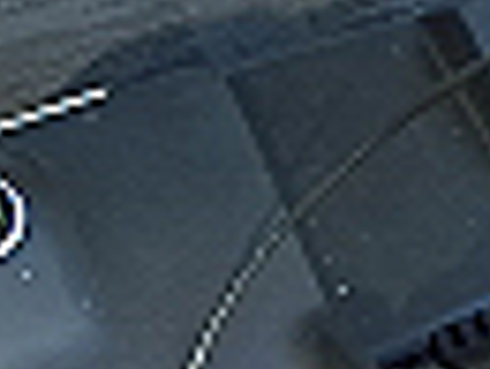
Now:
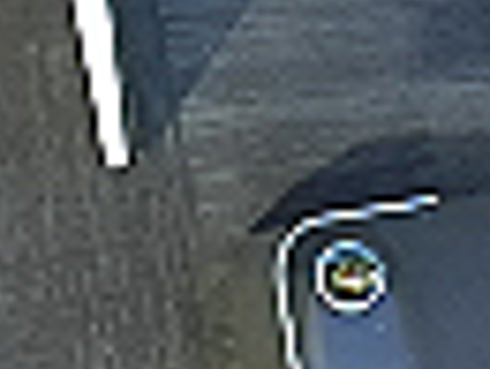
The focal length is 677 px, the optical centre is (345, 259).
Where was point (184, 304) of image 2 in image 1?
out of view
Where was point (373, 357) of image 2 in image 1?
[28, 313]
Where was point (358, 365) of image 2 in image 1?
[8, 327]
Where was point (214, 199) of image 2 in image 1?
out of view
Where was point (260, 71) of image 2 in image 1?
out of view
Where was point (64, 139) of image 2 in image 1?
out of view
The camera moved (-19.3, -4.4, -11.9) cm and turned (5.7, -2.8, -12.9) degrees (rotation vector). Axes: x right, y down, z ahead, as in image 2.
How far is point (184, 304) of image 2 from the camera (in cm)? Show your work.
Match in image 1: out of view, so can't triangulate
Depth by eye ≈ 76.1 cm
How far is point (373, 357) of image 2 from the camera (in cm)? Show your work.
Match in image 1: (28, 313)
Lens distortion: small
Without the rotation = (28, 313) rotated by (-5.7, 2.8, 12.9) degrees = (54, 311)
Disparity in x = 54 − 373 = -319 px
Pixels from centre = 54 − 345 = -291 px
Depth = (focal length × move right − pixels from centre × move ahead) / disparity = (677 × (-19.3) − (-291) × (-11.9)) / (-319) = (-13066.1 − 3462.9) / (-319) = -16529 / (-319) = 51.8 cm
